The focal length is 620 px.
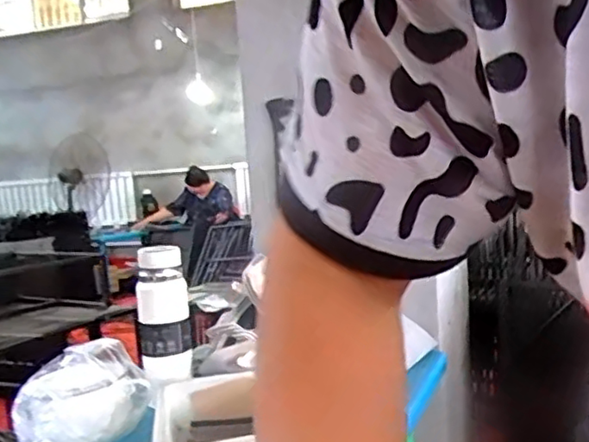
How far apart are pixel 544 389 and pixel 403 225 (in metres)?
1.422

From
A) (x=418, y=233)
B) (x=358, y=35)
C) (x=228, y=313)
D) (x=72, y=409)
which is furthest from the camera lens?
(x=228, y=313)

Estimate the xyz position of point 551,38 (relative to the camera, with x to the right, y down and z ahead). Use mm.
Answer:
(83, -59, 191)

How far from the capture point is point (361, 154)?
0.806 ft

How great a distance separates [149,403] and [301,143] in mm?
832

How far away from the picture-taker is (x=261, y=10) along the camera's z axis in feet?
4.499

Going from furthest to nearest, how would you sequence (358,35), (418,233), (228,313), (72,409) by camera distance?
(228,313)
(72,409)
(418,233)
(358,35)

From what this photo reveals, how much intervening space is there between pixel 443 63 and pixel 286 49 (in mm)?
1274

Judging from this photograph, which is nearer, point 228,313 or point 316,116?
point 316,116

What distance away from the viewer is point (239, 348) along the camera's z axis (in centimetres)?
111.7

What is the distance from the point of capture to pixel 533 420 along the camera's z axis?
1.477 meters

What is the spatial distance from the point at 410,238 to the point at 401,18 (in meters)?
0.089

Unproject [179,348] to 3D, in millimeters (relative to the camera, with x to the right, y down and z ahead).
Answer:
(-193, 220, 1093)

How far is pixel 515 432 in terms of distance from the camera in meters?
1.472

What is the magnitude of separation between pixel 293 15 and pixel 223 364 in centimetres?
79.1

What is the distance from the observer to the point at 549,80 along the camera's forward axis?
198 mm

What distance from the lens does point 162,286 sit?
3.558 feet

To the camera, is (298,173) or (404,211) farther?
(298,173)

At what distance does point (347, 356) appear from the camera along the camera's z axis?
10.90 inches

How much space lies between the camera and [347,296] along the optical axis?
0.938 feet

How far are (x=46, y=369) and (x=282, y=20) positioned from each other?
85.9cm

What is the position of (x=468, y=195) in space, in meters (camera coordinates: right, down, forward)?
(0.069, -0.010, 0.237)
